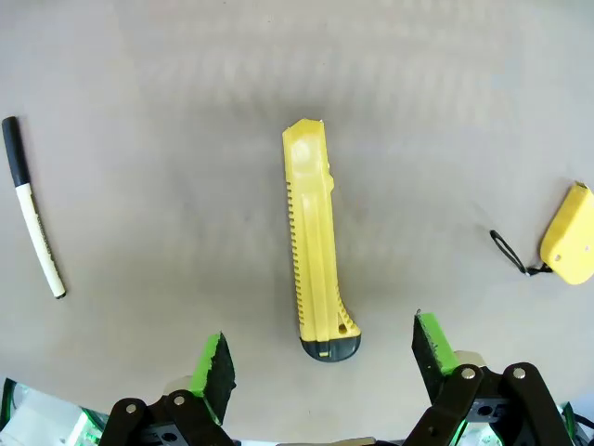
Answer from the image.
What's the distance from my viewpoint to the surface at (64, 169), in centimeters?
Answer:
Around 18.2cm.
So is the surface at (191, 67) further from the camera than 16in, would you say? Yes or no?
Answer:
no
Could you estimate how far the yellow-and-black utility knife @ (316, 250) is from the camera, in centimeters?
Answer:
Somewhere near 18.1cm.
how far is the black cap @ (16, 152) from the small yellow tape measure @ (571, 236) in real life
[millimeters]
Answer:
Somewhere around 377mm.
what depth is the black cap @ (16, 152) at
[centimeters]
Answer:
The camera is 16.9cm from the black cap @ (16, 152).
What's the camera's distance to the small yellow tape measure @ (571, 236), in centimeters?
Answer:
I'd say 16.7cm.
